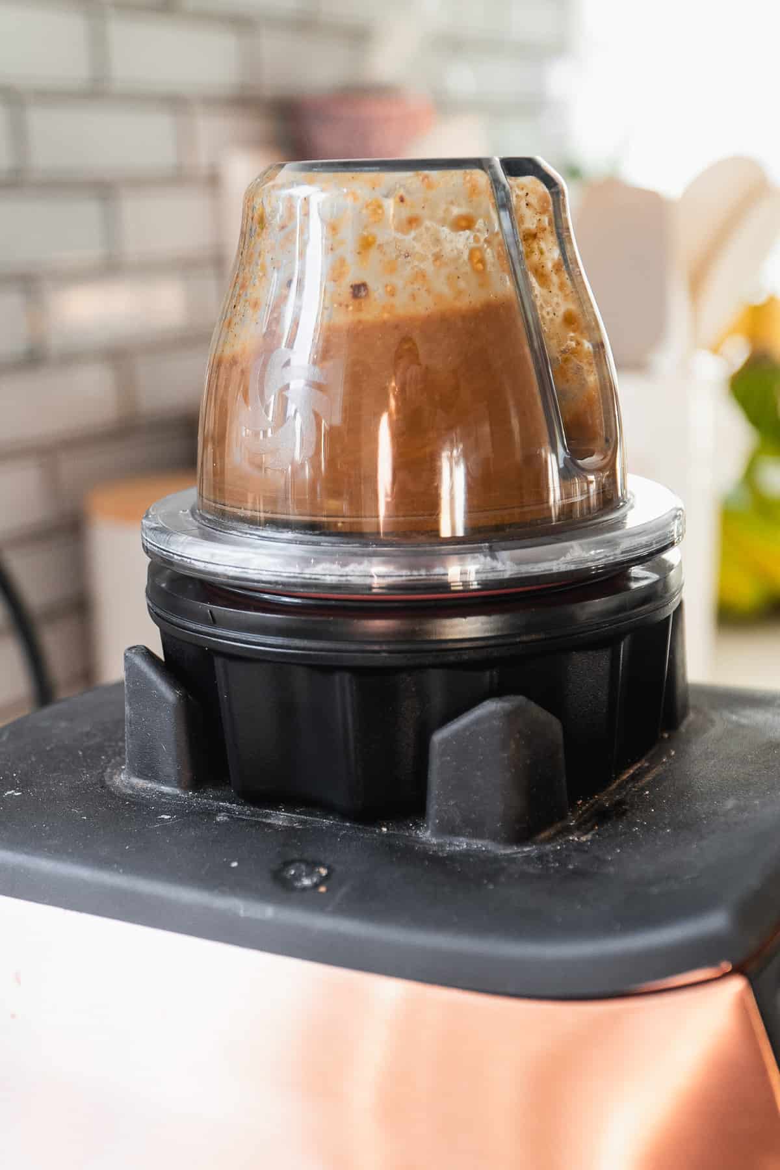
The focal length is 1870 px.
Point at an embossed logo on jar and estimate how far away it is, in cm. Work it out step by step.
Position in the image: (297, 412)
Opposite edges: (262, 465), (310, 364)
Apparent size = sqrt((310 - 262)^2 + (465 - 364)^2) = 112 px
True size ≈ 2.4 cm
Depth = focal length * true size / apparent size = 1870 * 2.4 / 112 = 40.1 cm
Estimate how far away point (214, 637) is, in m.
0.406
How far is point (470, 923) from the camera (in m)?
0.360
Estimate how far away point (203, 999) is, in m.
0.372
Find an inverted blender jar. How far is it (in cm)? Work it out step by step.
Position in the image: (405, 487)
Opposite edges: (377, 814), (433, 164)
Apparent size = sqrt((433 - 377)^2 + (814 - 164)^2) = 652 px
True size ≈ 13.9 cm
Depth = focal length * true size / apparent size = 1870 * 13.9 / 652 = 39.9 cm
